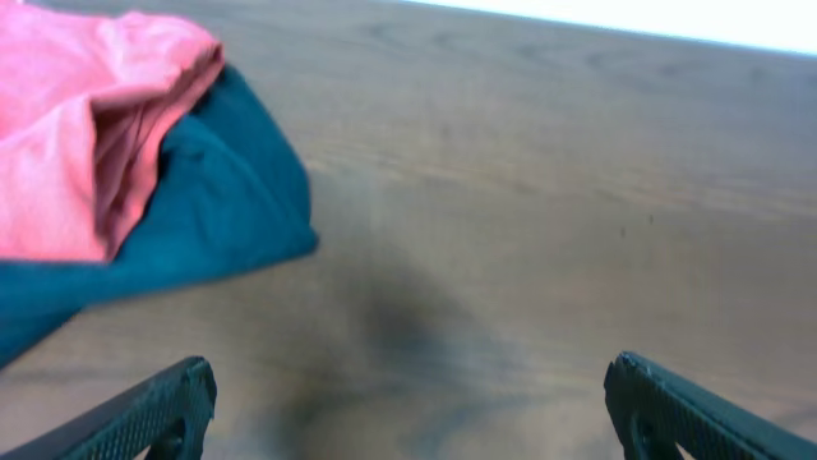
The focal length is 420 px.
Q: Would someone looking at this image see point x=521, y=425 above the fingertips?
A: No.
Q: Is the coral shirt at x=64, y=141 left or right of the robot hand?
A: Left for the coral shirt at x=64, y=141.
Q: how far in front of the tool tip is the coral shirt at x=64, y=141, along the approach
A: 13.9 cm.
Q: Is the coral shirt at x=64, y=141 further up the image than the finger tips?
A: Yes.
